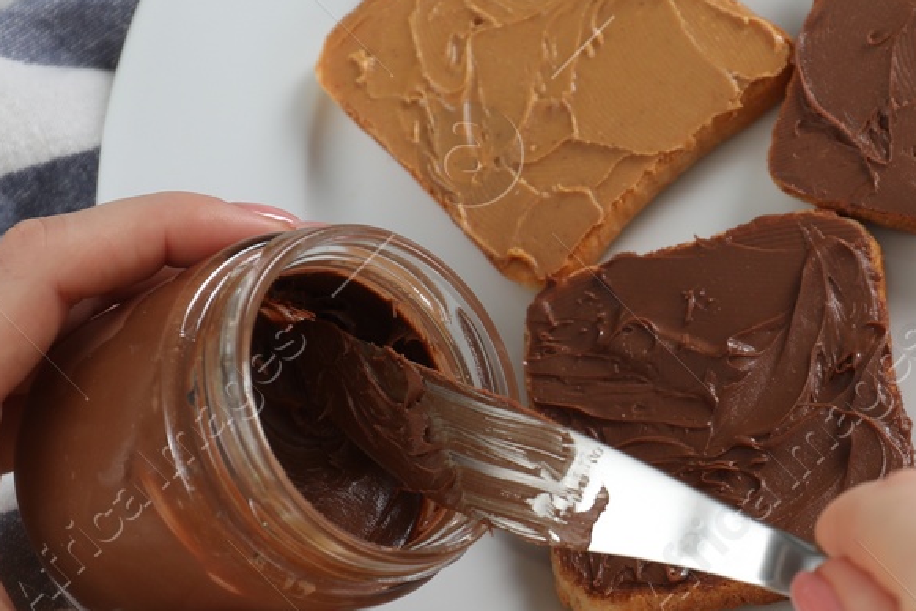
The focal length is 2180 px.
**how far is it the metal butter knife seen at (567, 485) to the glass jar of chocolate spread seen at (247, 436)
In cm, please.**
6.2 cm

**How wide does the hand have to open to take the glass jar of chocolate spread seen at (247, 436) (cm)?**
7.8 cm

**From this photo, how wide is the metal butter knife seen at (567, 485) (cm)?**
2.2 cm

